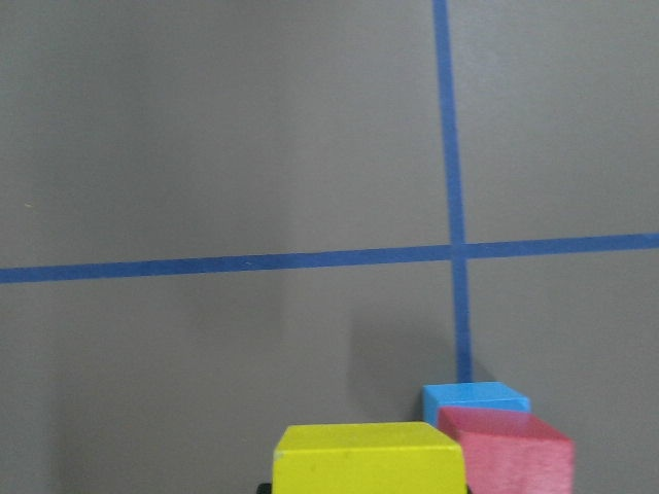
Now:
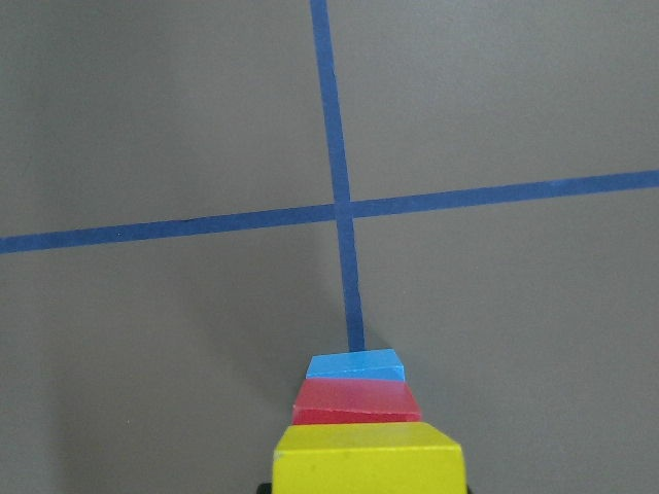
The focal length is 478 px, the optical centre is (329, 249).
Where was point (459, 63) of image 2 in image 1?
[568, 125]
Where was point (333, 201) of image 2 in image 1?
[448, 242]
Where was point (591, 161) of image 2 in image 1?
out of view
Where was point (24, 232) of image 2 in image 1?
[158, 253]
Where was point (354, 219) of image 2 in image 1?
[468, 260]
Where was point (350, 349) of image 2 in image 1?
[458, 380]
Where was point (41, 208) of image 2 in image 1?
[176, 232]
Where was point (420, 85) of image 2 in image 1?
[532, 143]
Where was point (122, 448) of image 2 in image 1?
[237, 463]
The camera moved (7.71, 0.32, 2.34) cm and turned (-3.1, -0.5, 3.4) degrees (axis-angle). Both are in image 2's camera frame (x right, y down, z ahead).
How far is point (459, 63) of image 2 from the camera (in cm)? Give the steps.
Match in image 1: (568, 125)
Lens distortion: small
With the camera's turn undone = (568, 125) rotated by (3.1, 0.5, -3.4) degrees = (569, 82)
Parallax in x = 569 - 459 = 110 px
Pixels from centre = 569 - 329 = 240 px
Depth = (focal length * move right - pixels from centre * move ahead) / parallax = (478 * 7.71 - 240 * 2.34) / 110 = (3685.38 - 561.6) / 110 = 3123.78 / 110 = 28.4 cm
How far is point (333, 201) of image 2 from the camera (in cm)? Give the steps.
Match in image 1: (448, 242)
Lens distortion: small
With the camera's turn undone = (448, 242) rotated by (3.1, 0.5, -3.4) degrees = (451, 209)
Parallax in x = 451 - 333 = 118 px
Pixels from centre = 451 - 329 = 122 px
Depth = (focal length * move right - pixels from centre * move ahead) / parallax = (478 * 7.71 - 122 * 2.34) / 118 = (3685.38 - 285.48) / 118 = 3399.9 / 118 = 28.8 cm
